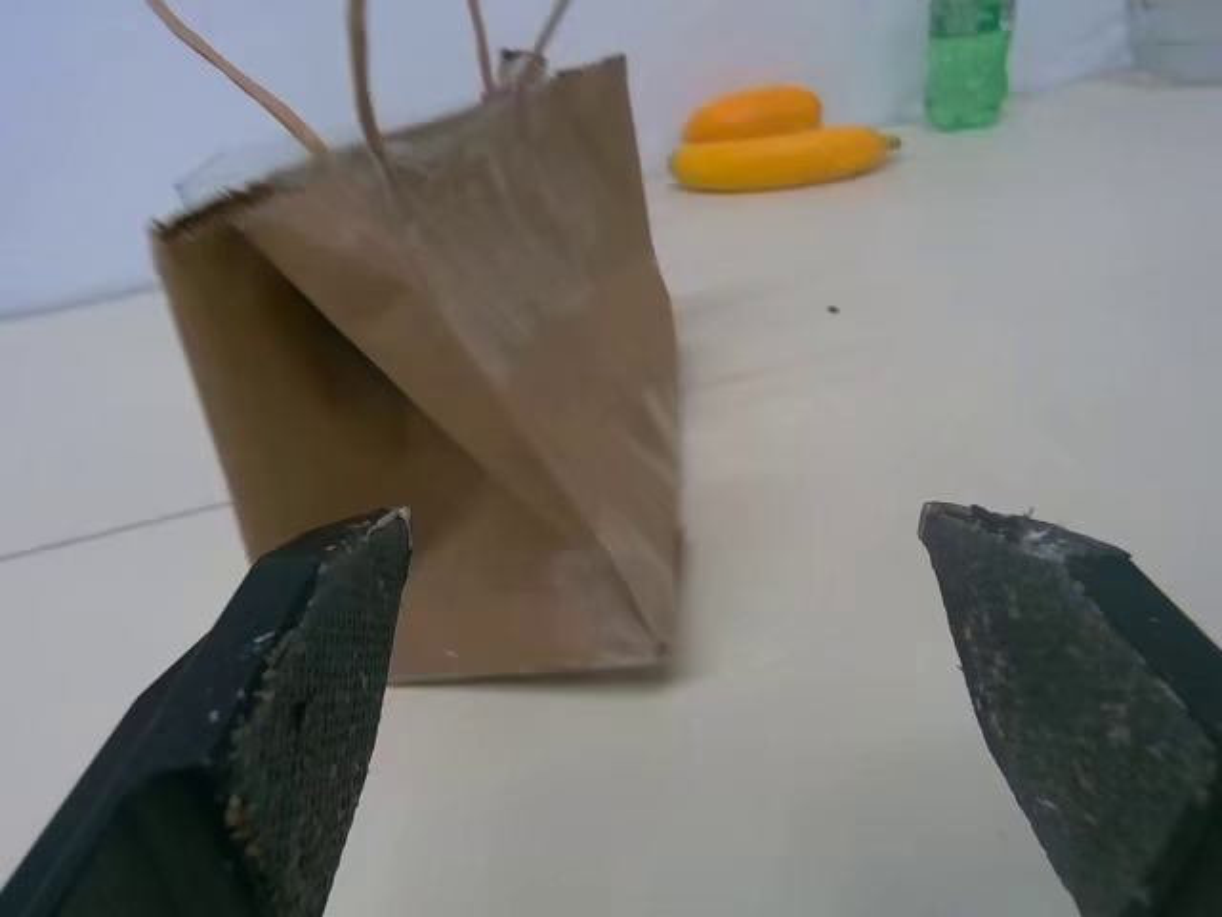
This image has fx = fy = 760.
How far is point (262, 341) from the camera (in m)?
0.144
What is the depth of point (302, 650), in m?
0.067
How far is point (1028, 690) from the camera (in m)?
0.078
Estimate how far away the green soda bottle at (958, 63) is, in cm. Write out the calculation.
Physical size ≈ 5.7 cm
Edges: (928, 61), (1006, 67)
Size in pixels = √((1006 - 928)² + (67 - 61)²) = 78 px
Distance from the camera = focal length · physical size / size in pixels = 760 · 5.7 / 78 = 55.5 cm
